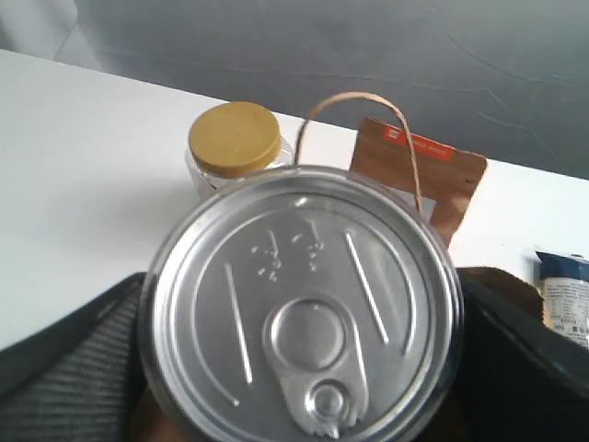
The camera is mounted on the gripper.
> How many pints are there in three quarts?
There are six pints in three quarts.
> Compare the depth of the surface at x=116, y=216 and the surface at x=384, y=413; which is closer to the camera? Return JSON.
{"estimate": "surface at x=384, y=413"}
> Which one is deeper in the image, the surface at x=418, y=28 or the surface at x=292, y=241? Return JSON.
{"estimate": "surface at x=418, y=28"}
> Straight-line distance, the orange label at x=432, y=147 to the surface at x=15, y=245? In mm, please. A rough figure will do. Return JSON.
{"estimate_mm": 521}
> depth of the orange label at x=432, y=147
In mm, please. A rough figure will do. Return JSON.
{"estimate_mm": 425}
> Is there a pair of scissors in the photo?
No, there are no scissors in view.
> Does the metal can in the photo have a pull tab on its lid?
Yes, there is a pull tab on the lid.
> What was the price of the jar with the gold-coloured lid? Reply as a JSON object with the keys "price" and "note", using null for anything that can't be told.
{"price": null, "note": "The photo doesn't show what the jar cost, so I can't tell."}
